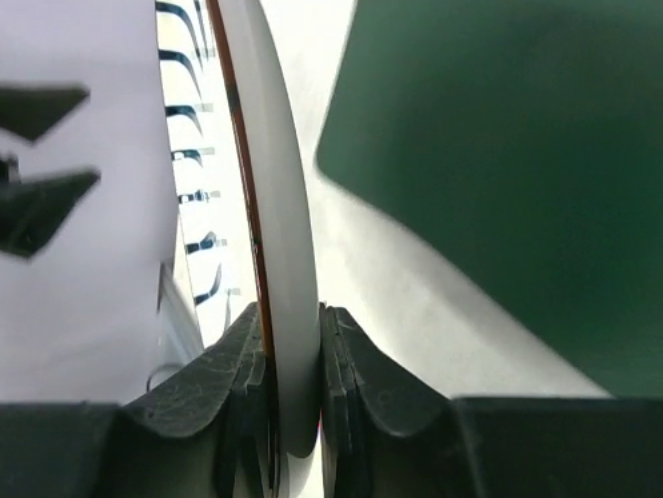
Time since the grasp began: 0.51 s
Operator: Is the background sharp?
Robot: No, it's rather blurry
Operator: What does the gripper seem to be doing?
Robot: Holding a dish by its edge
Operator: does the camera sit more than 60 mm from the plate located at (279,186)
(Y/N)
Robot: Y
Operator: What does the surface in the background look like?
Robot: It is a pale, whitish surface with a dark green flat area on the right.
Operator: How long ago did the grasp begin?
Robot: 0.51 s
